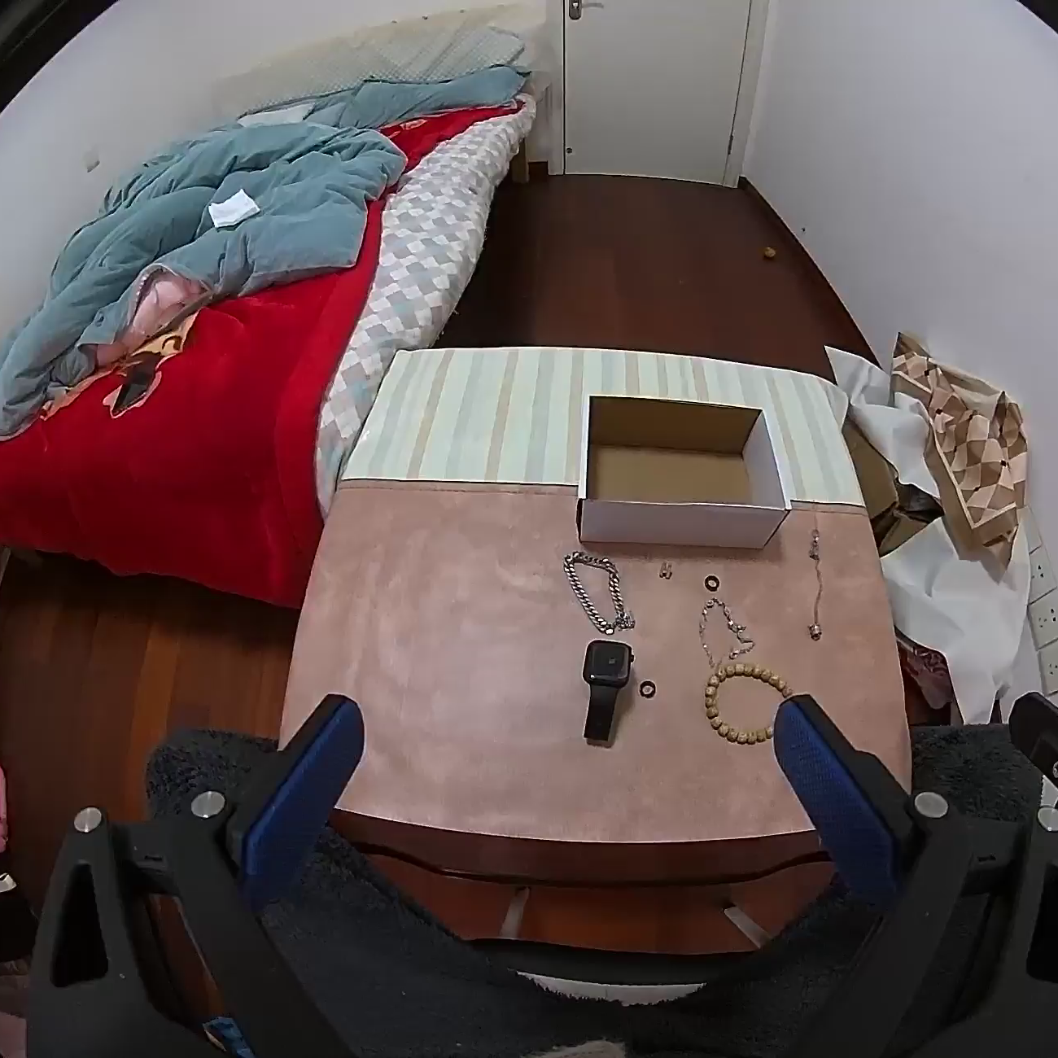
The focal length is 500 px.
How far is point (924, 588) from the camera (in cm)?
75.6
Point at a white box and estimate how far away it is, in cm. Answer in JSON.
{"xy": [668, 472], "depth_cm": 49.9}
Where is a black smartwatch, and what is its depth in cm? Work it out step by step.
Position in the image: (609, 659)
Opposite edges: (594, 740), (612, 640)
Size in the image = sqrt((612 - 594)^2 + (740 - 640)^2) = 102 px
Actual size: about 7.8 cm
Distance from the camera = focal length * actual size / size in the image = 500 * 7.8 / 102 = 38.2 cm
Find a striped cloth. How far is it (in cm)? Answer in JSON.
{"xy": [456, 413], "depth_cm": 53.9}
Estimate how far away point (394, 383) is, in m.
0.563
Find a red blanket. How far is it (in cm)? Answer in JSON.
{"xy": [198, 483], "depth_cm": 49.6}
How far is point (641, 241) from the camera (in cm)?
156.8
